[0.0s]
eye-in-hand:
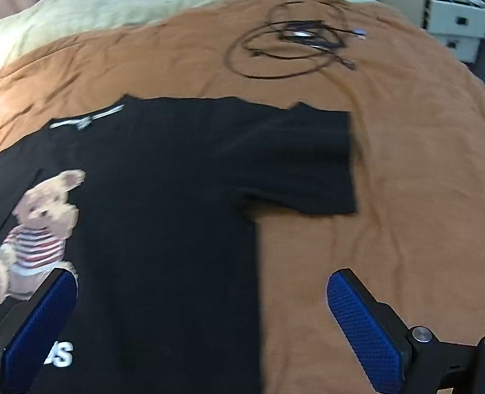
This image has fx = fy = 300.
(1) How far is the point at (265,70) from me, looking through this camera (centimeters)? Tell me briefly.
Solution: The distance between the lens and the point at (265,70) is 49.5 centimeters.
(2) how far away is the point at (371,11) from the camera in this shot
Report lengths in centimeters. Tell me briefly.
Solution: The point at (371,11) lies at roughly 63.1 centimeters from the camera.
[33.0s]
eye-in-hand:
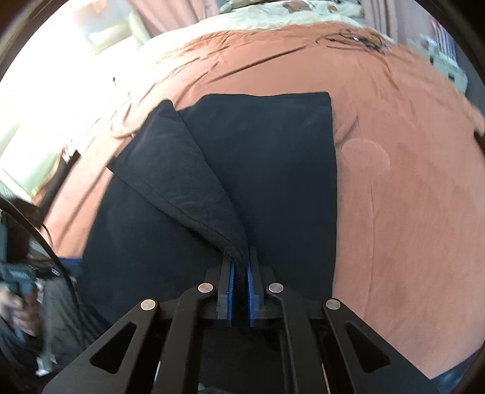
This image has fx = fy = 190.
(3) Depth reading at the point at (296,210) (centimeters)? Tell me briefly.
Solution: The point at (296,210) sits 17.4 centimeters from the camera.
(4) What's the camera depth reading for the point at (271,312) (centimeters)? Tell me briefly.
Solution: In this image, the depth of the point at (271,312) is roughly 7.1 centimeters.
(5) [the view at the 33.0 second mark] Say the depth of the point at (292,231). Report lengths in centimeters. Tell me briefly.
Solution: The point at (292,231) lies at roughly 16.6 centimeters from the camera.
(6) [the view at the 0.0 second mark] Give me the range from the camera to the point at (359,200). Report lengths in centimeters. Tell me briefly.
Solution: From where the picture was taken, the point at (359,200) is about 32.9 centimeters away.
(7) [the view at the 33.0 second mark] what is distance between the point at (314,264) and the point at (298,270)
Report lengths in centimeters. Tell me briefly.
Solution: The distance separating the point at (314,264) and the point at (298,270) is roughly 1.4 centimeters.
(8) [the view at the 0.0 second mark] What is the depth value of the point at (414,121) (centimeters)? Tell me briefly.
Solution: The range from the camera to the point at (414,121) is 39.0 centimeters.
